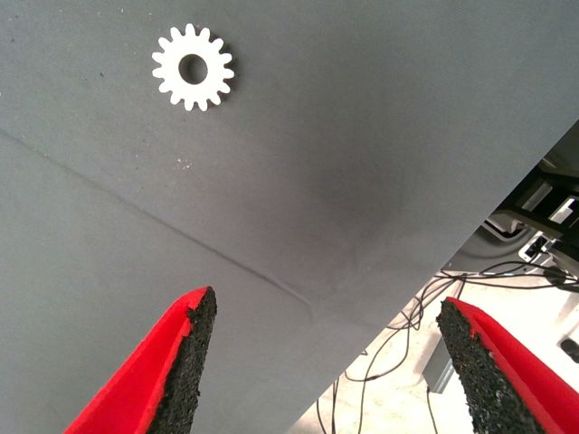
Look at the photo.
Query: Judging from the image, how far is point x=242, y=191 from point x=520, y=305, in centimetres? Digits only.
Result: 152.0
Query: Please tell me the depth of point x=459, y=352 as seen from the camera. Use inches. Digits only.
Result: 3.5
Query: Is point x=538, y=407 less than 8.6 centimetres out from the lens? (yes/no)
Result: yes
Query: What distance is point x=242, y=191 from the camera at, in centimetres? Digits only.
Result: 23.2
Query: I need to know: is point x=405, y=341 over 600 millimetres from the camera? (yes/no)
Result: yes
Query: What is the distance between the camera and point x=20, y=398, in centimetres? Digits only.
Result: 28.3
